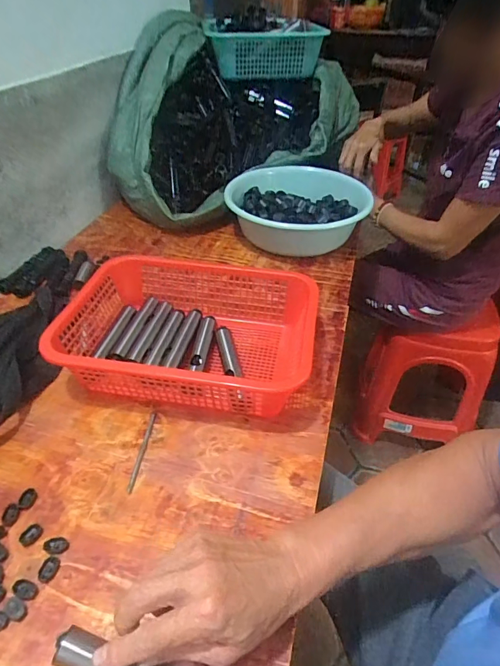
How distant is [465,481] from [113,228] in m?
0.845

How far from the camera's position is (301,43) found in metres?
0.869

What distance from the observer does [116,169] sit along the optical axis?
3.062 feet

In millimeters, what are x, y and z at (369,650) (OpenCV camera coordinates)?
(137, 365, 480)

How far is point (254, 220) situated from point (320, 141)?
1.188 feet

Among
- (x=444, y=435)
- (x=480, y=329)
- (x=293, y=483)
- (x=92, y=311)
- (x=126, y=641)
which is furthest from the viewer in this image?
(x=444, y=435)

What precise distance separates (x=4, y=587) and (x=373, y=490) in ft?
1.168

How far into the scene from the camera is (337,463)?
1.240m

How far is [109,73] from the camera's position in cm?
90.8

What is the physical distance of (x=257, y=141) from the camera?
980 mm

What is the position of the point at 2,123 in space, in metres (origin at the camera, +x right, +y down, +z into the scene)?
(-0.408, -0.344, 0.688)

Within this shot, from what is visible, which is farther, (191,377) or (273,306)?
(273,306)

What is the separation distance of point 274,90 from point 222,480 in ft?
3.103

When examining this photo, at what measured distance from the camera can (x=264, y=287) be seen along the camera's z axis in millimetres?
660

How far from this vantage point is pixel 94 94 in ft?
2.898

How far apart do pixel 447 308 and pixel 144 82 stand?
33.72 inches

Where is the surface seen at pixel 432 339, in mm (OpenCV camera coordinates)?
(454, 17, 1041)

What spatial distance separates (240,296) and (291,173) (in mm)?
432

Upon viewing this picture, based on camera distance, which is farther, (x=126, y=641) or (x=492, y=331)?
(x=492, y=331)

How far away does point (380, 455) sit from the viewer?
125.7 cm

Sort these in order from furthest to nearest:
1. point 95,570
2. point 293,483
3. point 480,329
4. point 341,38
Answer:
1. point 341,38
2. point 480,329
3. point 293,483
4. point 95,570

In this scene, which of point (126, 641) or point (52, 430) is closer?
point (126, 641)

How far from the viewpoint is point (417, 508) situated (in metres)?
0.373
